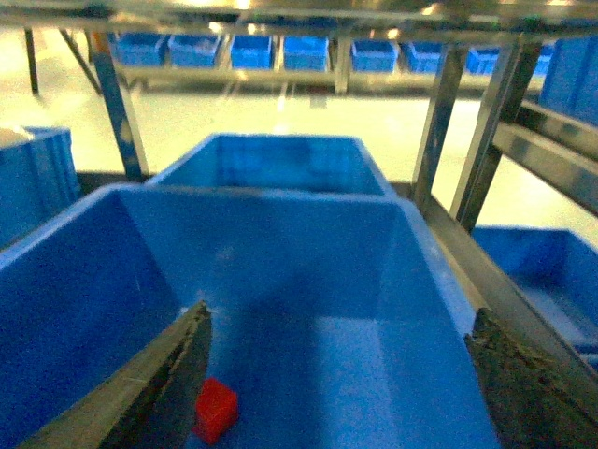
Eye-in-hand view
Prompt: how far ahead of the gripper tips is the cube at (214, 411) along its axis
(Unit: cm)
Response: approximately 12.4 centimeters

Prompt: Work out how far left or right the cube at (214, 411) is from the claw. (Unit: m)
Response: left 0.092 meters

